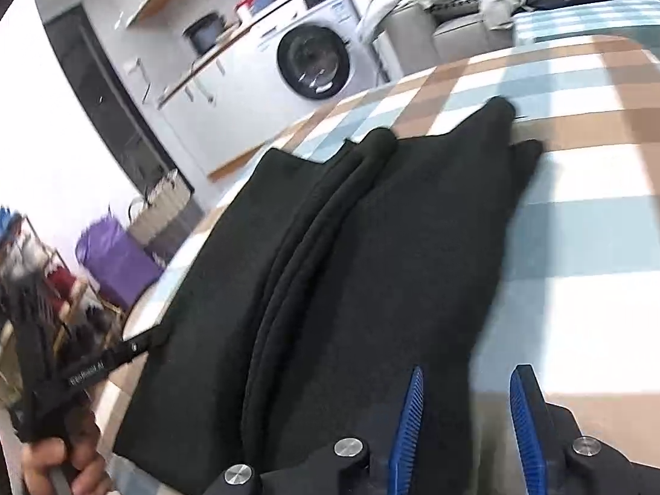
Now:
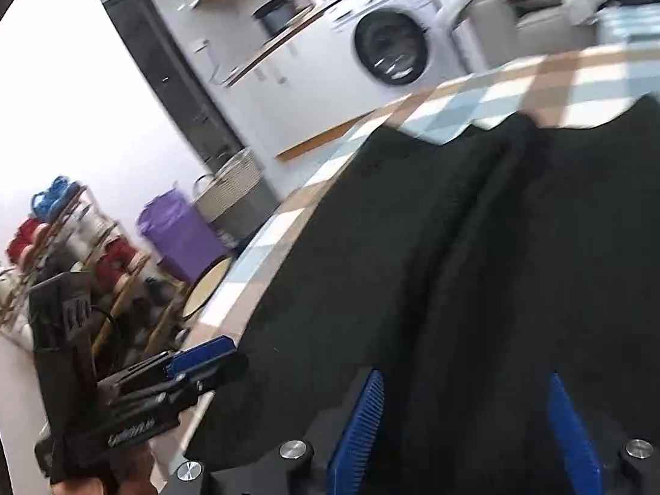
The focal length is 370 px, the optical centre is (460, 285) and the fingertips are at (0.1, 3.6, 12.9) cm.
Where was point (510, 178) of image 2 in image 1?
[351, 190]
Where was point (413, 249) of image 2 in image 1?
[269, 259]
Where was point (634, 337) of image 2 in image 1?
[427, 330]
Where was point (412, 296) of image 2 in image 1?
[258, 302]
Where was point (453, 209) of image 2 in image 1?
[304, 227]
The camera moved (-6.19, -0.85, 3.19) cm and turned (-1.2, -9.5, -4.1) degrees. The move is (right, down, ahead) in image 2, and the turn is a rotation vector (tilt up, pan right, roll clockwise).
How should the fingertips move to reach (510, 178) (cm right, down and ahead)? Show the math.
Match in image 1: (351, 190)
Lens distortion: too large to triangulate
Depth ≈ 25.0 cm
Right of the camera ≈ 3.5 cm
Down from the camera ≈ -7.4 cm
From the fingertips = (right, down, depth) − fingertips = (3.5, -7.4, 25.0) − (0.1, 3.6, 12.9) = (3.4, -11.0, 12.1) cm
If I closed now, would that point be between the fingertips? no
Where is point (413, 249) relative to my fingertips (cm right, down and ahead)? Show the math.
Match in image 1: (269, 259)
Lens distortion: too large to triangulate
Depth ≈ 23.6 cm
Right of the camera = (x − centre x) × depth ÷ focal length = (413 − 460) × 23.6 ÷ 370 = -3.0 cm
Down from the camera = (y − centre y) × depth ÷ focal length = (249 − 285) × 23.6 ÷ 370 = -2.3 cm
From the fingertips = (right, down, depth) − fingertips = (-3.0, -2.3, 23.6) − (0.1, 3.6, 12.9) = (-3.1, -5.9, 10.7) cm
If I closed now, would that point be between the fingertips? no
